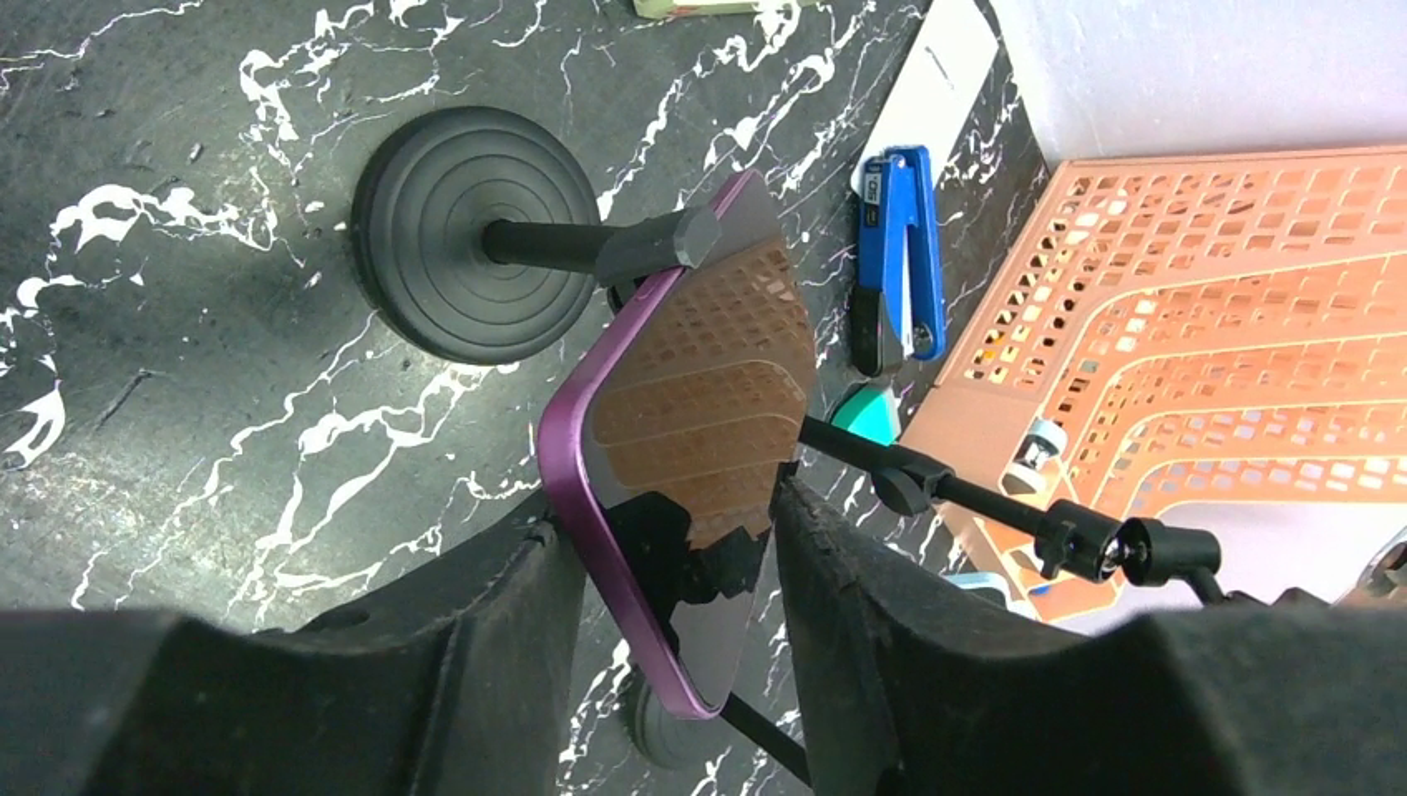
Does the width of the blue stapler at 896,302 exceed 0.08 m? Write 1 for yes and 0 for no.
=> 0
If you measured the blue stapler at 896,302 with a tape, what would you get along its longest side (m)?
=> 0.139
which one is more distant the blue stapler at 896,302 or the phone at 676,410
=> blue stapler
